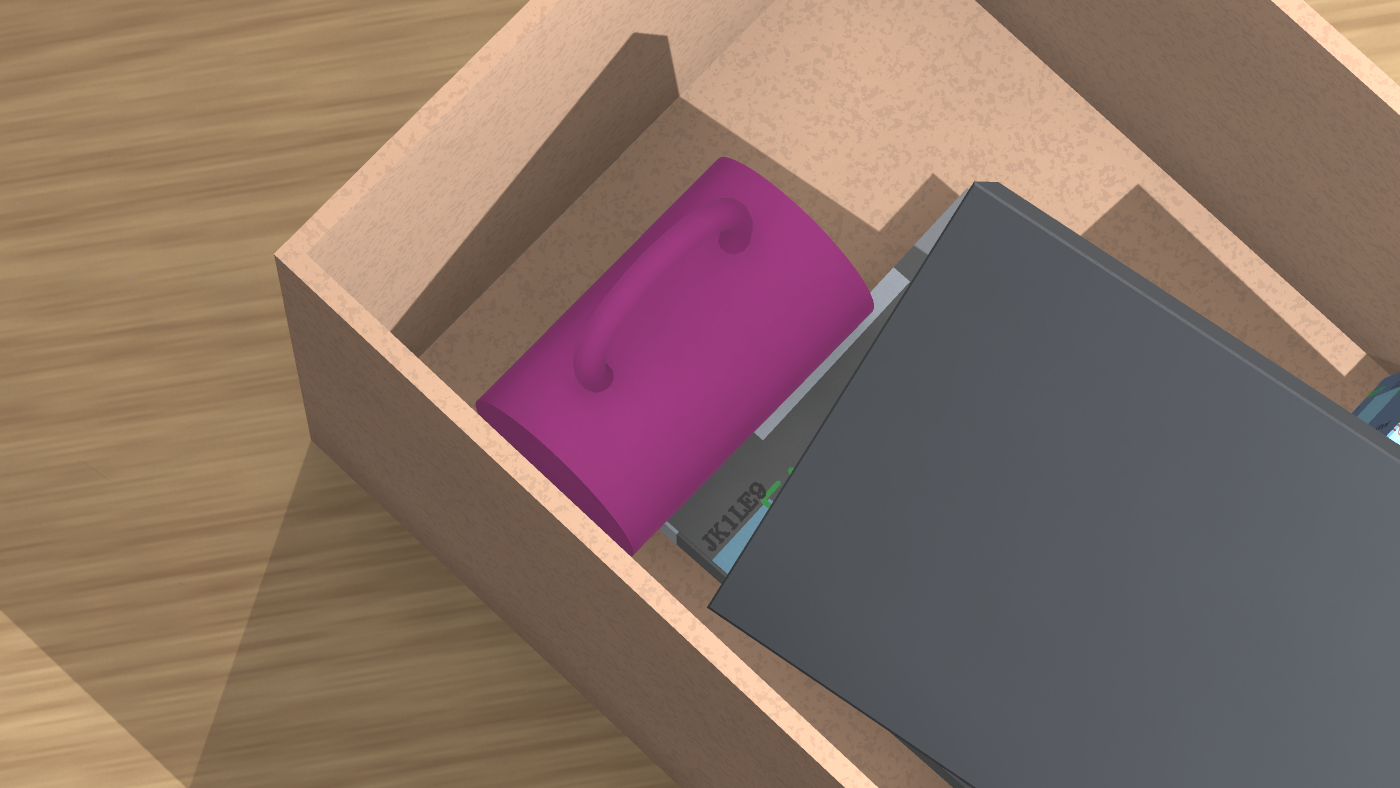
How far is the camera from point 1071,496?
1819mm

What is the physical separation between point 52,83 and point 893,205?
275mm

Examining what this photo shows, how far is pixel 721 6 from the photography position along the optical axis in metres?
2.008

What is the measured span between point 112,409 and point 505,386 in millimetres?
139

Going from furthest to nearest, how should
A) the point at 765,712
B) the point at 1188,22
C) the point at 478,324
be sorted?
1. the point at 478,324
2. the point at 1188,22
3. the point at 765,712

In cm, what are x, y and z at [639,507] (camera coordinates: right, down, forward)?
(-1.9, 3.5, 196.7)

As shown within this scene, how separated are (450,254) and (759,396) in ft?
0.350

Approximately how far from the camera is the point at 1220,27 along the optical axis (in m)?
1.893

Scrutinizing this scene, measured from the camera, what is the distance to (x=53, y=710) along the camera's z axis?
78.98 inches

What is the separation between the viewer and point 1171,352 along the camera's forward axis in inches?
71.29

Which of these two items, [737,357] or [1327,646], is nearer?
[1327,646]

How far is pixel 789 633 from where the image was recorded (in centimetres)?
184.2

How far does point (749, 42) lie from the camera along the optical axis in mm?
2060

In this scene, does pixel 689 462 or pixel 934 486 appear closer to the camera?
pixel 934 486

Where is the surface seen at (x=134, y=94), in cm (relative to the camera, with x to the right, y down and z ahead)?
(-18.3, -9.7, 205.7)

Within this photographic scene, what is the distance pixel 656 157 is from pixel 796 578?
0.820 feet

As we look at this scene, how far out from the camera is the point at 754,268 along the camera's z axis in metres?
1.970
